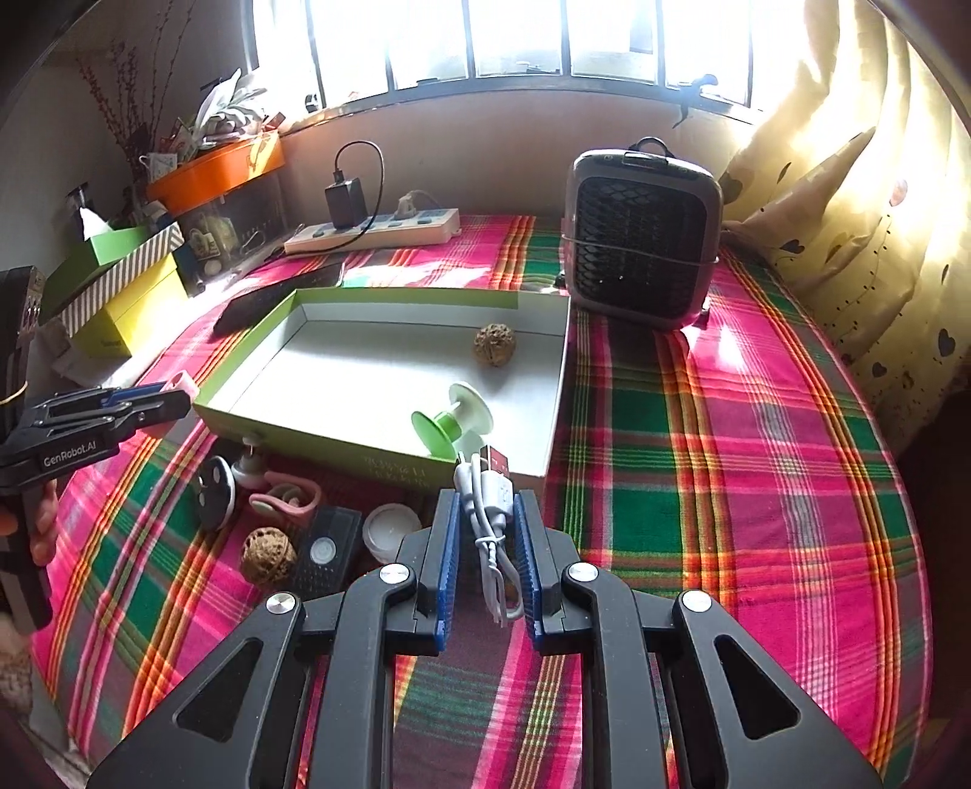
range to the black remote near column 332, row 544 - 14.9 cm.
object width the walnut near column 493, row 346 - 2.7 cm.
